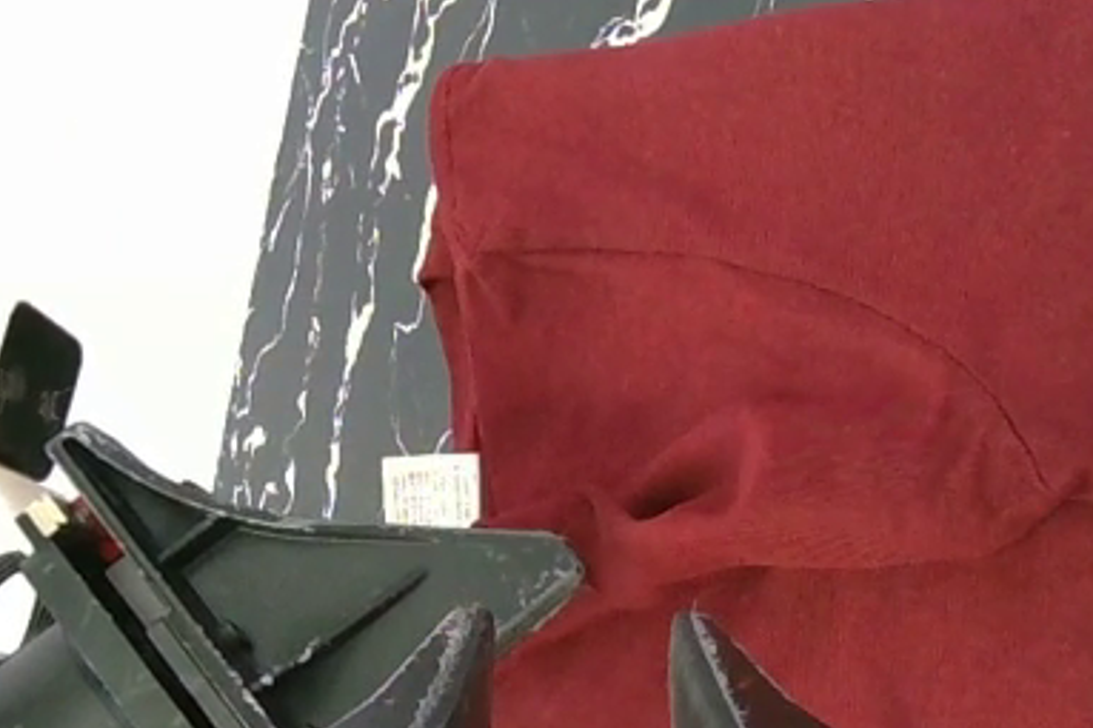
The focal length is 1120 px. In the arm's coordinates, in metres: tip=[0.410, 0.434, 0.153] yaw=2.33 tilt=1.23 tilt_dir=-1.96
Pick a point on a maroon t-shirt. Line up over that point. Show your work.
Maroon t-shirt: pixel (1008, 341)
Going straight down, the gripper lands at: (1061, 648)
Error right in the image ≈ -0.002 m
Error up in the image ≈ 0.066 m
Image right, in the arm's axes = (cos(yaw), sin(yaw)) = (cos(2.33), sin(2.33)) = (-0.688, 0.725)
Image up, in the arm's axes = (-sin(yaw), cos(yaw)) = (-0.725, -0.688)
Move = error right × image right + error up × image up = -0.002 × (-0.688, 0.725) + 0.066 × (-0.725, -0.688) = (-0.046, -0.047) m
Goal = tip + move = (0.410, 0.434) + (-0.046, -0.047) = (0.364, 0.387) m
Length of the move = √((-0.046)² + (-0.047)²) = 0.066 m
Lined up before the move (within 0.02 m)? 0.066 ≥ 0.02, so no
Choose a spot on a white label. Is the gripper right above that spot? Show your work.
White label: pixel (429, 489)
Going straight down, the gripper lands at: (1061, 648)
Error right in the image ≈ -0.212 m
Error up in the image ≈ 0.061 m
Image right, in the arm's axes = (cos(yaw), sin(yaw)) = (cos(2.33), sin(2.33)) = (-0.688, 0.725)
Image up, in the arm's axes = (-sin(yaw), cos(yaw)) = (-0.725, -0.688)
Move = error right × image right + error up × image up = -0.212 × (-0.688, 0.725) + 0.061 × (-0.725, -0.688) = (0.102, -0.196) m
Goal = tip + move = (0.410, 0.434) + (0.102, -0.196) = (0.512, 0.238) m
Length of the move = √(0.102² + (-0.196)²) = 0.221 m
Lined up (within 0.02 m)? 0.221 ≥ 0.02, so no
